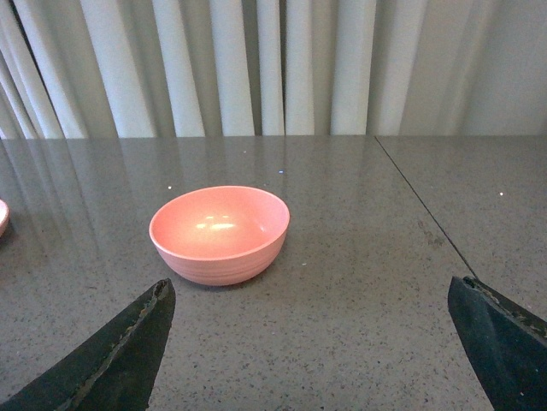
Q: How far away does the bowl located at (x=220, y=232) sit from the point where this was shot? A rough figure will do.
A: 15 in
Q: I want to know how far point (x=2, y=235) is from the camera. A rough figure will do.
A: 16 in
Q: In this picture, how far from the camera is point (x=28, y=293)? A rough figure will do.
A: 13 in
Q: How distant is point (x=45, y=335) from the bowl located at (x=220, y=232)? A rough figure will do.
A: 7 in
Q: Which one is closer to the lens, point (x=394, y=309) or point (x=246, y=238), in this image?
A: Point (x=394, y=309)
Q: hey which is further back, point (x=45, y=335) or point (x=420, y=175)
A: Point (x=420, y=175)
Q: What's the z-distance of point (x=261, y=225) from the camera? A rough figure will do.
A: 15 in
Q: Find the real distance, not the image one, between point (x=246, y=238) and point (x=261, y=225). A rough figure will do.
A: 1 in
